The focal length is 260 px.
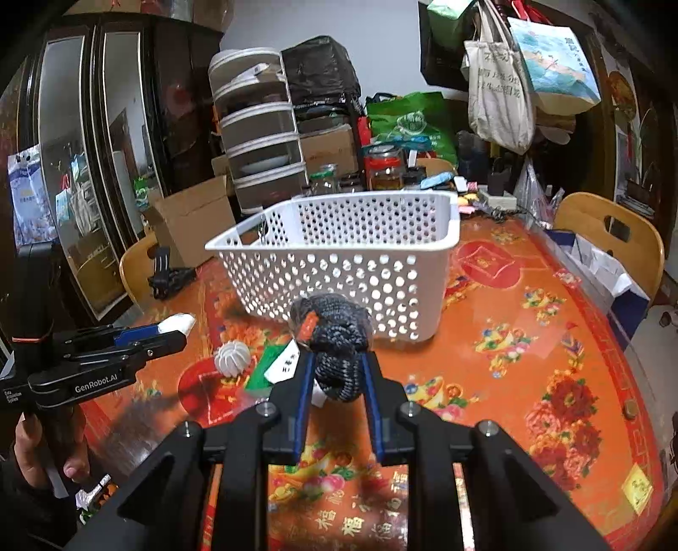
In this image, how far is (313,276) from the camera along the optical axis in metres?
0.26

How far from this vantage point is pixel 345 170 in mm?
1063

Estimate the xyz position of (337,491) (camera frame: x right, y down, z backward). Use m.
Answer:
(0.001, 0.155, -0.159)

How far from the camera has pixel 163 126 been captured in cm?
79.3

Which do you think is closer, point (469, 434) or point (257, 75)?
point (469, 434)

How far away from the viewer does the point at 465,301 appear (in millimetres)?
321

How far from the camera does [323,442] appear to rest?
199 millimetres

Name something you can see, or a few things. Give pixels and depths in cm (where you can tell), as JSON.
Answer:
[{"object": "basket", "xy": [339, 271], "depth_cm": 24.3}, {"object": "white ribbed ball", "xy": [232, 358], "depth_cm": 26.2}, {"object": "green packet", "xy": [265, 373]}]

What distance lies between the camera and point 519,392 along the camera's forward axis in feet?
0.62

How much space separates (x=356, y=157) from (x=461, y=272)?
2.893 ft

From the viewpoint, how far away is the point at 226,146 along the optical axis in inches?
25.92

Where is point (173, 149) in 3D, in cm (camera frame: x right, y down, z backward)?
(-75.3, -65.0, -89.5)

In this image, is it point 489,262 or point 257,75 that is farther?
point 257,75

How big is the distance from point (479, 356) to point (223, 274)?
0.51 m

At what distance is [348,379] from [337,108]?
3.765ft

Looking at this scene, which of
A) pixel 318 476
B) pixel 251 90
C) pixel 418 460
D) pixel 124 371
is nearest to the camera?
pixel 418 460

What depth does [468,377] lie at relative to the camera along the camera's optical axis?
0.735 ft

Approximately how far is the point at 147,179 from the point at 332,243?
185.5 centimetres
